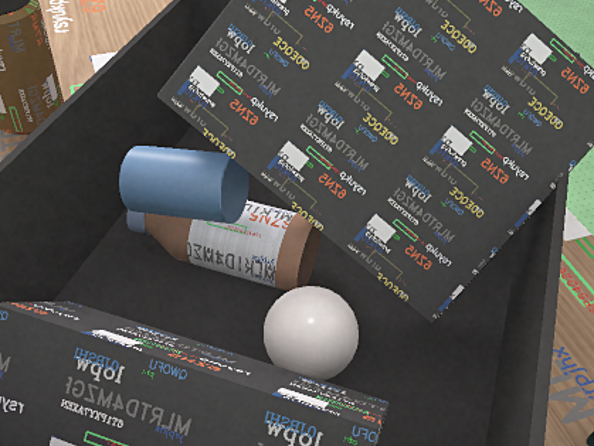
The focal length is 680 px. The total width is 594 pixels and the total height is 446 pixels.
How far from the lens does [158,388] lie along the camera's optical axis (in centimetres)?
30.2

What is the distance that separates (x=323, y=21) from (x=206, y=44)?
64 mm

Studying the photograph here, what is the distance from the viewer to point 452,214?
38.0 cm

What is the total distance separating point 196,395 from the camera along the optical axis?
298 millimetres

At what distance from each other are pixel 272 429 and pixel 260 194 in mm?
272

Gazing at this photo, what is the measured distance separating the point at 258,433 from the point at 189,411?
33 mm

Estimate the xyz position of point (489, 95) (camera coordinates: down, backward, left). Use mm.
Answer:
(-69, -371, -104)

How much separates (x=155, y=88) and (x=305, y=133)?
193 mm

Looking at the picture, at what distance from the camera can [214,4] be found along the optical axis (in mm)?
540

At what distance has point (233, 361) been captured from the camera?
0.34 m

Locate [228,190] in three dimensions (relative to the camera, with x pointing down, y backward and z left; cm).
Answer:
(-2.0, -41.1, 4.1)

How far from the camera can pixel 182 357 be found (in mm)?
318

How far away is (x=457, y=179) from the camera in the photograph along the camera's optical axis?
0.38m

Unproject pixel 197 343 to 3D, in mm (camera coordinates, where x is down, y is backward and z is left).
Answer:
(66, -370, 55)

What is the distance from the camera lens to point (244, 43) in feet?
1.20

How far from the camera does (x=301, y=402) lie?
291mm

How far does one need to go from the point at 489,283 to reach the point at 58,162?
0.984 ft
